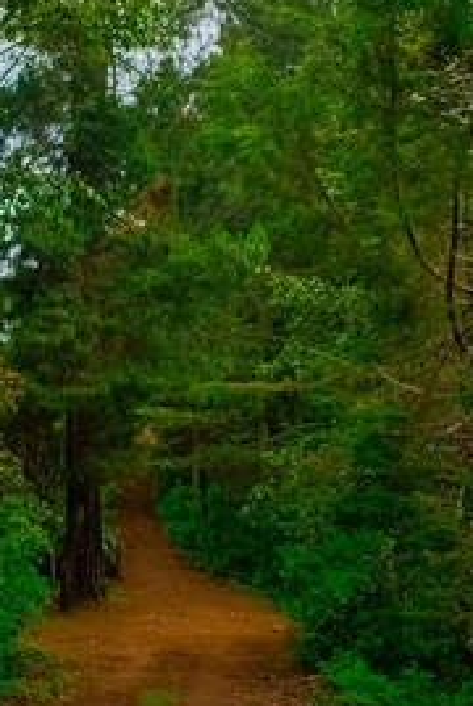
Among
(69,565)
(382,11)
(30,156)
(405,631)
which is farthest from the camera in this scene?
(69,565)

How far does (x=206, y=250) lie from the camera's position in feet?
54.4

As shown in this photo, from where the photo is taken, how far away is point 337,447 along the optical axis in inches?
471

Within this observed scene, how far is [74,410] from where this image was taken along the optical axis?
17.2m

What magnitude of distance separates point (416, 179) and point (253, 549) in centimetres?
1804

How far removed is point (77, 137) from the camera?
53.6 ft

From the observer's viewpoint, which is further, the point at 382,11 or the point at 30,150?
the point at 30,150

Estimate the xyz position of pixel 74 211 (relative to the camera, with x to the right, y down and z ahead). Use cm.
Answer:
(-238, -209, 1537)

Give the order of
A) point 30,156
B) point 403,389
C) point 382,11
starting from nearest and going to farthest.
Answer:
1. point 382,11
2. point 403,389
3. point 30,156

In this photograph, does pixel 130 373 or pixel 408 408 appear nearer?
pixel 408 408

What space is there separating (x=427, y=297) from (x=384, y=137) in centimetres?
163

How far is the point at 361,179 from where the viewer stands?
28.1 ft

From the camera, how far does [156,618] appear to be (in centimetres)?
1906

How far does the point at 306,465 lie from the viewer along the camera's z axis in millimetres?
10878

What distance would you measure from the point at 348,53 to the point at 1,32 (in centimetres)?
402

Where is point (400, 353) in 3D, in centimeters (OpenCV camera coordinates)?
(152, -3, 1019)

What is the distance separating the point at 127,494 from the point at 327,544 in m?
22.3

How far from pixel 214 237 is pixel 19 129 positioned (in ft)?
11.3

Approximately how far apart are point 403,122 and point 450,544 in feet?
16.1

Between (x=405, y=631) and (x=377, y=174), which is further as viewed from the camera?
(x=405, y=631)

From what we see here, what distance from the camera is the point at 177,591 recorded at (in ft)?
74.7

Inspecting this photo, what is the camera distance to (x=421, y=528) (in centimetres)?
1180

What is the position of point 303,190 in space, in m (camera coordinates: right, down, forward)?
(0.57, -1.38, 8.88)
